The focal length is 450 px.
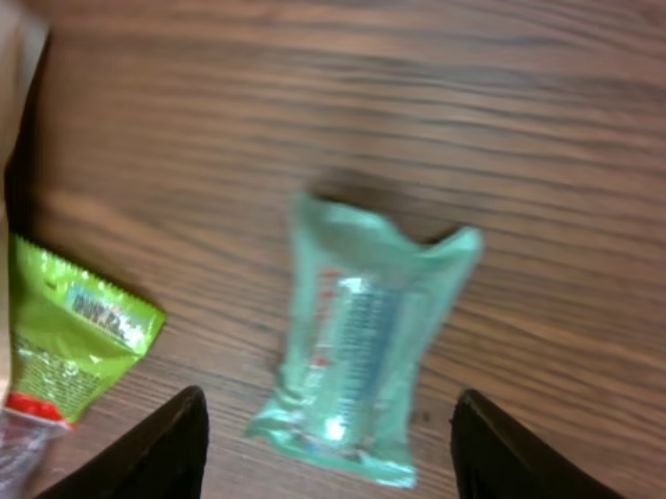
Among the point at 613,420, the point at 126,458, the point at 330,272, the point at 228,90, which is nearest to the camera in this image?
the point at 126,458

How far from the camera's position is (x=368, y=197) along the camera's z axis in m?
0.205

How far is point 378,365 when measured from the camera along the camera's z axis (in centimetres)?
18.4

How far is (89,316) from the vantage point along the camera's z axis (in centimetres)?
21.6

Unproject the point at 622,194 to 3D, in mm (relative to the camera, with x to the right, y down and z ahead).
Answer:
(127, -24, 197)

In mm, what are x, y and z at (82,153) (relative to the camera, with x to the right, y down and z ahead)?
(-119, -46, 211)

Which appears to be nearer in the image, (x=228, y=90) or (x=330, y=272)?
(x=330, y=272)

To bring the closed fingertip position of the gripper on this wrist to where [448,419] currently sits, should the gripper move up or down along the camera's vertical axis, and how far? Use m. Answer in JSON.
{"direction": "down", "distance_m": 0.052}

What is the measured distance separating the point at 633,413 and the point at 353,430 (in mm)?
141

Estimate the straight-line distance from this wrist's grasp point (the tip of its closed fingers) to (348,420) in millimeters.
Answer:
101

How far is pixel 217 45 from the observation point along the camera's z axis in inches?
7.68

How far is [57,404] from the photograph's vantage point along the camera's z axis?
0.724 feet

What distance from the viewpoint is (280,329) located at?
0.733ft

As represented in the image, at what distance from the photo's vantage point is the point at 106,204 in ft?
0.707

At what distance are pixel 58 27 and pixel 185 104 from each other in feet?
0.217

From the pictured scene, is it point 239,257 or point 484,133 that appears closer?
point 484,133

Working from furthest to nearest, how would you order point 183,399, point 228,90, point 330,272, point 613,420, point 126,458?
1. point 613,420
2. point 228,90
3. point 330,272
4. point 183,399
5. point 126,458

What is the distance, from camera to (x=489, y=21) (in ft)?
0.607

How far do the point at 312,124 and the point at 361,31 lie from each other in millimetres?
44

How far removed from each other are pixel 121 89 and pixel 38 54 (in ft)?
0.121

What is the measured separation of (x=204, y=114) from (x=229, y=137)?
0.050ft

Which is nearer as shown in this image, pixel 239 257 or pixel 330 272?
pixel 330 272

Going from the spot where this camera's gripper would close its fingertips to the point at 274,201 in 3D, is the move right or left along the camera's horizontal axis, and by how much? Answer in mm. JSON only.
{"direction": "left", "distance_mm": 26}

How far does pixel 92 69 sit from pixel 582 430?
29.1cm

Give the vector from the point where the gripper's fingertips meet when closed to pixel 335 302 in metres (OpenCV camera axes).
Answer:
(0.002, -0.013, 0.082)

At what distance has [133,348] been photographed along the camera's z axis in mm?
221

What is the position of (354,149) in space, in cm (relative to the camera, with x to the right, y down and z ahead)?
(1.0, -4.5, 20.1)
